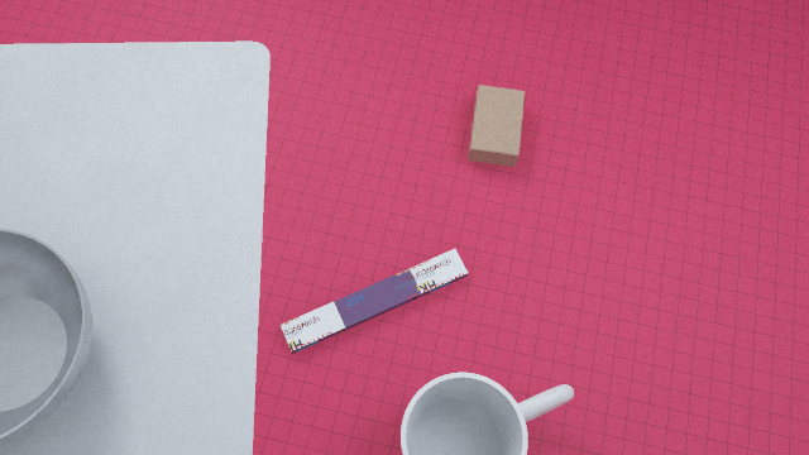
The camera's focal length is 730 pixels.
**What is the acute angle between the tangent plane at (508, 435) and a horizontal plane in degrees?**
85

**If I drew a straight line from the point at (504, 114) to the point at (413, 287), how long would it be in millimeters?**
147

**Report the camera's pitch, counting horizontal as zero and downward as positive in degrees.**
67

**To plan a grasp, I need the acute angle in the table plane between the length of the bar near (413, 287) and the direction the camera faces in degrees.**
61

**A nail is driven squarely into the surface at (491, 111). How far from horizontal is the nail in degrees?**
90

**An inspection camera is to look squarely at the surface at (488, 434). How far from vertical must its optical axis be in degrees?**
0

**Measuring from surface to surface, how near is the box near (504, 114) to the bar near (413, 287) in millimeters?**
73

